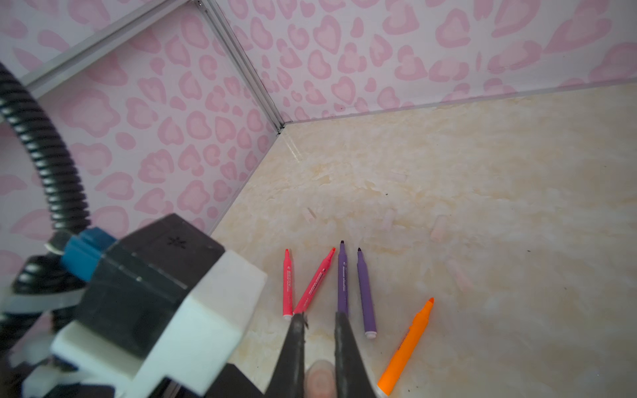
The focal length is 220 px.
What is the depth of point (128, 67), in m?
0.49
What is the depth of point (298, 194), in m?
0.53
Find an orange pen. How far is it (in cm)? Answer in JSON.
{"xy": [388, 380], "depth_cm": 25.8}
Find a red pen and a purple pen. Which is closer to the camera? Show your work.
Red pen: pixel (288, 282), depth ~ 38.9 cm
Purple pen: pixel (363, 275), depth ~ 34.0 cm
Comparison: 34.0 < 38.9
Closer: purple pen
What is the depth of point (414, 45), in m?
0.47
